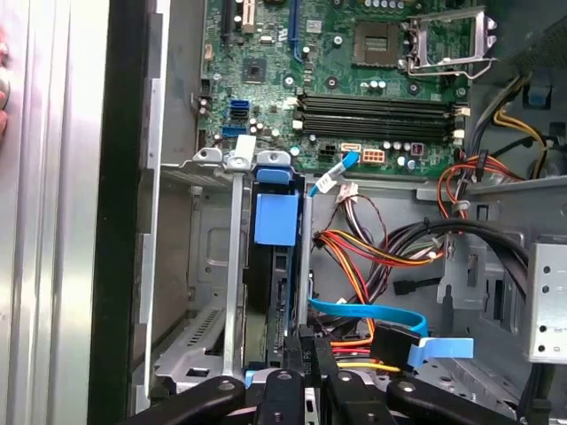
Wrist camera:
Input: Checking: how far is the drive cage at (x=205, y=266) from my camera right now? Reply in plain English.
Output: Estimated at 335 mm.
Input: I'd like to know which is nearer the camera: the disk at (x=275, y=220) or pixel (x=351, y=209). Reply in plain English.
Output: The disk at (x=275, y=220) is closest.
Input: Who is nearer to the camera, pixel (x=184, y=135) or pixel (x=437, y=335)? Reply in plain English.
Output: Pixel (x=184, y=135), I think.
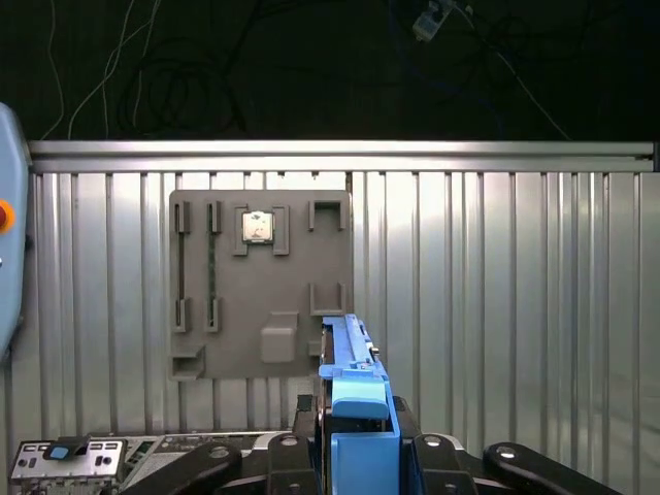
Input: Checking: how far is the blue bracket at (x=360, y=403) from my camera right now? Reply in plain English.
Output: Estimated at 124 mm.
Input: I'd like to know which is nearer the camera: pixel (x=452, y=218) or pixel (x=51, y=74). Reply in plain English.
Output: Pixel (x=452, y=218) is closest.
Input: Who is nearer to the camera, the small chip at (x=259, y=228) or pixel (x=277, y=133)? Reply in plain English.
Output: The small chip at (x=259, y=228), I think.
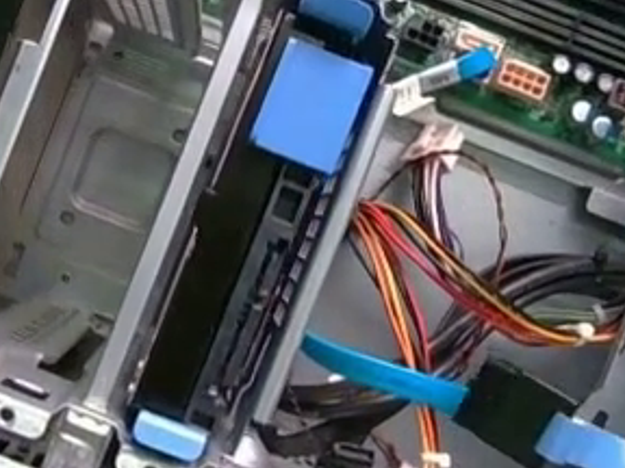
Input: Checking: how far is pixel (x=409, y=40) from my camera right now? Reply in plain English.
Output: Estimated at 332 mm.
Input: I'd like to know which is nearer the camera: the disk at (x=241, y=278) or the grey drive cage at (x=77, y=191). Reply in plain English.
Output: The disk is closest.
